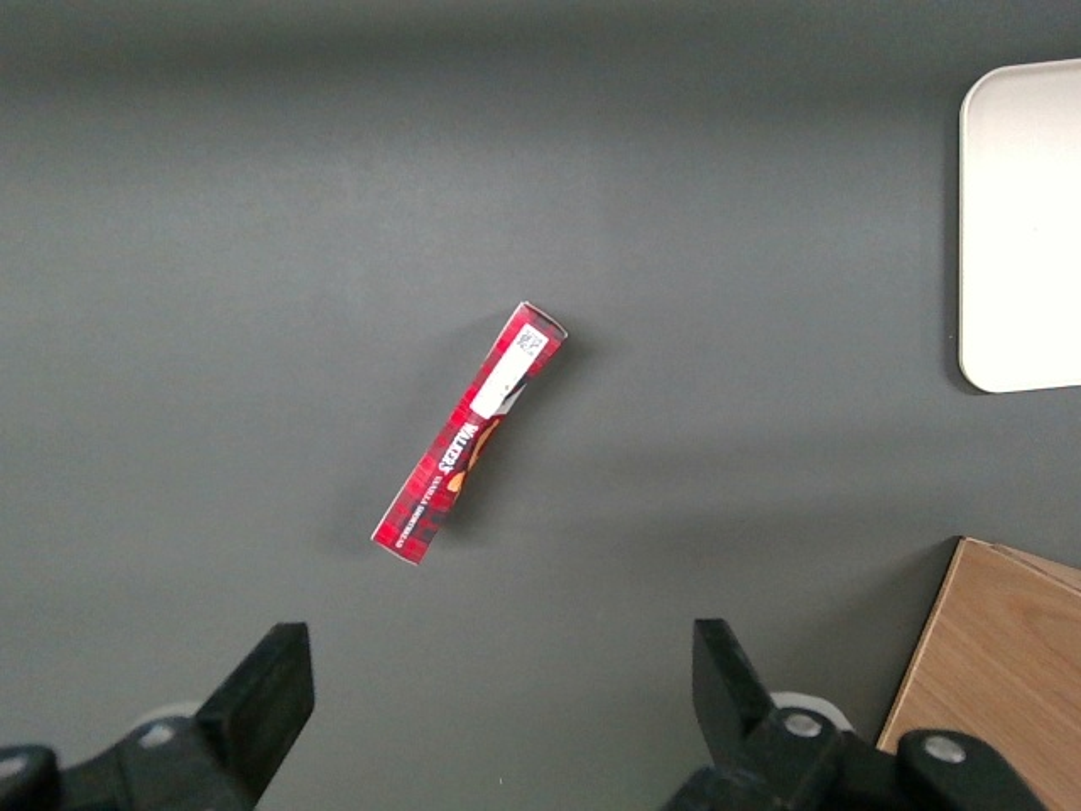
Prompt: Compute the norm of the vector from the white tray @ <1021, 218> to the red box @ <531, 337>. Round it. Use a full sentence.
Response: A straight line from the white tray @ <1021, 218> to the red box @ <531, 337> would be 42 centimetres long.

